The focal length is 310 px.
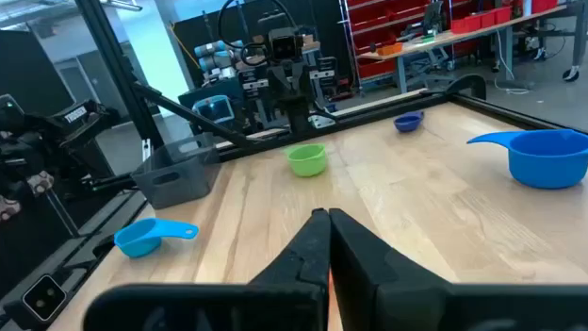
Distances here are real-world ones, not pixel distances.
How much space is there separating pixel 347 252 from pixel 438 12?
3587 mm

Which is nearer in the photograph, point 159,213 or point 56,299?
point 56,299

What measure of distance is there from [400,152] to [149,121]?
1.908 feet

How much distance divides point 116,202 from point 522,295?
2.303 ft

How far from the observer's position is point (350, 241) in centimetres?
7.9

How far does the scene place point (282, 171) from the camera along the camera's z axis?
0.527m

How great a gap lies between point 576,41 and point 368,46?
183.6 centimetres

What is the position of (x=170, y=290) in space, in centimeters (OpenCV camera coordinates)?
(-1.4, 1.5, 3.6)

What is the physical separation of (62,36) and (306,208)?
3.918 m

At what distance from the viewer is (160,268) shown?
37.7 cm

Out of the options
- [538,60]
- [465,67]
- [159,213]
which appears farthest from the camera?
[465,67]

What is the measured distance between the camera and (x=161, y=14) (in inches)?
138.29

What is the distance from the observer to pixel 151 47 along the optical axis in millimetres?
3666

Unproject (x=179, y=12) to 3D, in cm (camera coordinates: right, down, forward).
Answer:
(-124.7, -166.1, 334.1)

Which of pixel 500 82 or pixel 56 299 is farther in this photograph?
pixel 500 82

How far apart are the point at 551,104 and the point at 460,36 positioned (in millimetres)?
939

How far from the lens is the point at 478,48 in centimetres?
354.1

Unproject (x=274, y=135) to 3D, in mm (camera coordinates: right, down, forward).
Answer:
(-43, -67, 686)

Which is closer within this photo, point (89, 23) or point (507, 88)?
point (89, 23)

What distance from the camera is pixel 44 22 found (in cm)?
309.4

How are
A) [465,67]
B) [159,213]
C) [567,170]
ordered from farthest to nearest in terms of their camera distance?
[465,67] → [159,213] → [567,170]

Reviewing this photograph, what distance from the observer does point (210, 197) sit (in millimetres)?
512

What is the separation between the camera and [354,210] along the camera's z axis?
0.379 m
